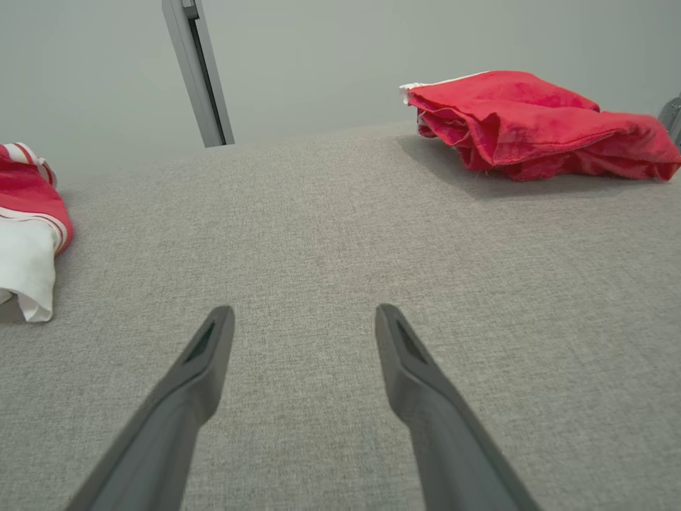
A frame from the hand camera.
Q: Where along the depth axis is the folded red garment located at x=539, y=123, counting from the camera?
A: 24.0 centimeters
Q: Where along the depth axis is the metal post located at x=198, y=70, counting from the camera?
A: 66.0 centimeters
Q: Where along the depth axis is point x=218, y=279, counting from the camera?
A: 20.0 centimeters
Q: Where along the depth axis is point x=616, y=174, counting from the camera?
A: 28.7 centimeters
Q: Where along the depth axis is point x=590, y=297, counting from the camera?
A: 19.0 centimeters
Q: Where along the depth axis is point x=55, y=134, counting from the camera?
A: 66.5 centimeters
